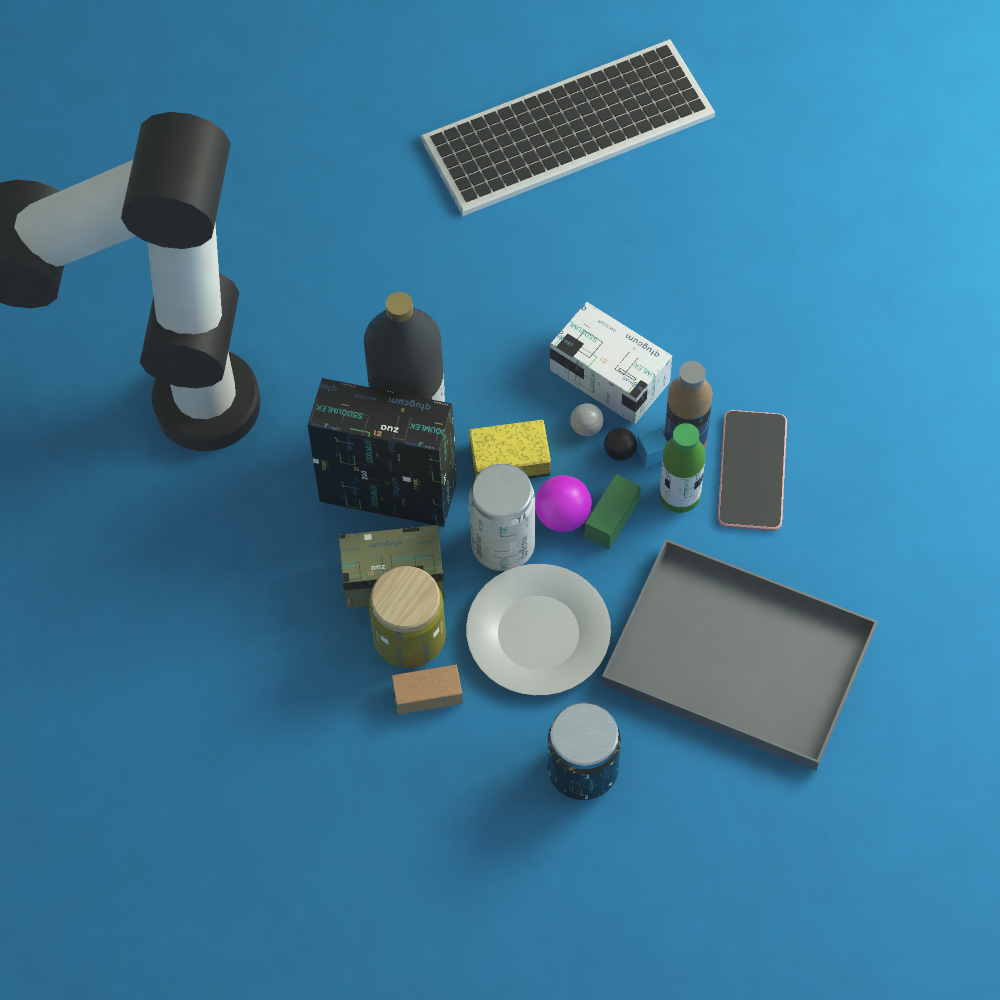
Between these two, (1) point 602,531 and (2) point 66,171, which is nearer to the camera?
(1) point 602,531

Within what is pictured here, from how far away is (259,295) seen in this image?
3.282 m

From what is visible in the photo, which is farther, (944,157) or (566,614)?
(944,157)

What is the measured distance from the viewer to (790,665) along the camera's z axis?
3037 millimetres

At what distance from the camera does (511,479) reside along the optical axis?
2.998 m

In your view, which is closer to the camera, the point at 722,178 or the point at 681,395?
the point at 681,395

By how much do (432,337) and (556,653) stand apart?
1.304 feet

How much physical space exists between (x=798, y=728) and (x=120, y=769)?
77.5 cm

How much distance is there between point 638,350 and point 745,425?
159mm

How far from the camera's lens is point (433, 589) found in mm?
2969

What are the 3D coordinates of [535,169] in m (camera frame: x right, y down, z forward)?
(0.045, -0.421, 3.343)

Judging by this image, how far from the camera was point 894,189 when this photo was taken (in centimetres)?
334.2

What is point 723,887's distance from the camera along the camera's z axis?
2918mm

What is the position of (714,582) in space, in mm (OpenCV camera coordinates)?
(252, 97, 3087)

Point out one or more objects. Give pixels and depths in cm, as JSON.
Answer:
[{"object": "ball", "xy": [620, 444], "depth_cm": 313.5}, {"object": "jar", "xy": [583, 751], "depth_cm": 288.2}]

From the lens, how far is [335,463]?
304.6 centimetres

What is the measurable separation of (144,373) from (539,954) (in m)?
0.883

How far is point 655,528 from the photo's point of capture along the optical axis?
312.5 centimetres
